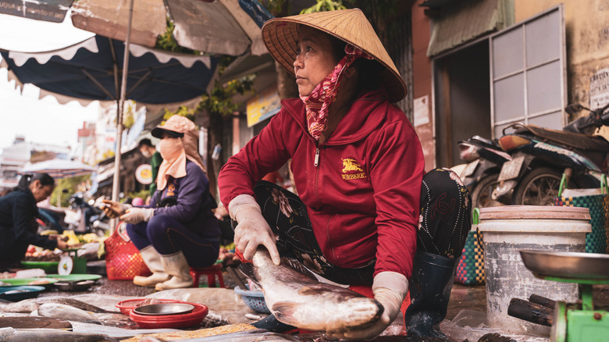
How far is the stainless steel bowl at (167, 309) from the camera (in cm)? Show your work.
Edge pixels: (132, 310), (194, 307)
Real span ≈ 32.5 cm
Apparent span = √((194 - 132)² + (310 - 307)²) = 62 px
Focal length ≈ 480 px
Depth = focal length · real span / apparent span = 480 · 32.5 / 62 = 251.6 cm
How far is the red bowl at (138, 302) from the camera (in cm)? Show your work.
Edge pixels: (123, 314), (177, 299)
Real span ≈ 32.0 cm
Apparent span = √((177 - 123)² + (314 - 299)²) = 56 px
Depth = focal length · real span / apparent span = 480 · 32.0 / 56 = 274.3 cm
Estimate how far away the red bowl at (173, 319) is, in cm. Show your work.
Edge pixels: (129, 314), (207, 314)
Real span ≈ 38.1 cm
Apparent span = 207 - 129 = 78 px
Depth = focal length · real span / apparent span = 480 · 38.1 / 78 = 234.5 cm
